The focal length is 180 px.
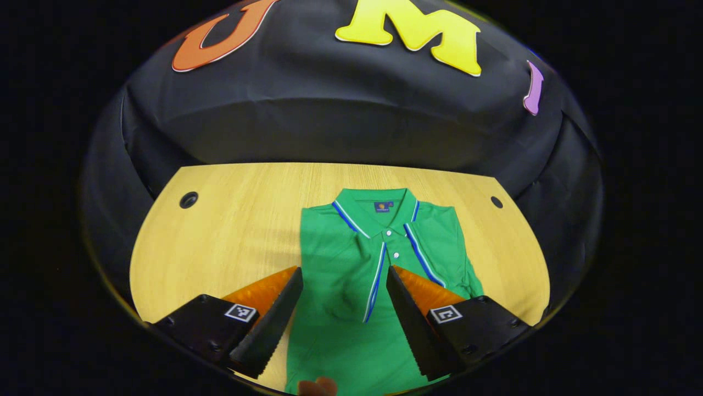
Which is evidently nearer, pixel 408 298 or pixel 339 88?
pixel 408 298

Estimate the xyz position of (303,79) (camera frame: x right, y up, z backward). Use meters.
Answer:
(-0.090, 0.268, -0.256)

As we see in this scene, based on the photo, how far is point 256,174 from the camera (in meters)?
0.363

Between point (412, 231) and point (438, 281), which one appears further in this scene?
point (412, 231)

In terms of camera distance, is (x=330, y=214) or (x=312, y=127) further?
(x=312, y=127)

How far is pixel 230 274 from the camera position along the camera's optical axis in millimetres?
196

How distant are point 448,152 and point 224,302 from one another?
0.556 meters

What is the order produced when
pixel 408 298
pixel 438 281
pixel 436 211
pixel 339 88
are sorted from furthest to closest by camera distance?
1. pixel 436 211
2. pixel 339 88
3. pixel 438 281
4. pixel 408 298

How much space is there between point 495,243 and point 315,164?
47.7 centimetres

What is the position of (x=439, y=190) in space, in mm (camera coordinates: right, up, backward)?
(219, 28, -386)

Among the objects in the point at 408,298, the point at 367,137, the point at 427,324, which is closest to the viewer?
the point at 427,324

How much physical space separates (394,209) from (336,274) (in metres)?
0.177

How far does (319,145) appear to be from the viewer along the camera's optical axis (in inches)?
15.18

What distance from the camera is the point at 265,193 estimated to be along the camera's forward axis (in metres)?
0.326

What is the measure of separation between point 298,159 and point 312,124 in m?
0.112

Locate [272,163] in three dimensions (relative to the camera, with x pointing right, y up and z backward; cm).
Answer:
(-19.1, 10.6, -39.7)

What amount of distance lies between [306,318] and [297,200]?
233mm

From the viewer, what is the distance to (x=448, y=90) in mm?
276

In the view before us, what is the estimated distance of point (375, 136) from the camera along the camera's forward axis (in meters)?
0.377

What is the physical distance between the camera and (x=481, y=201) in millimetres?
399

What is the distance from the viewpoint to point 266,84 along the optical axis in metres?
0.251

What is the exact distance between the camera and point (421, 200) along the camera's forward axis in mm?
359

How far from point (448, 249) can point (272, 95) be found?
0.479m
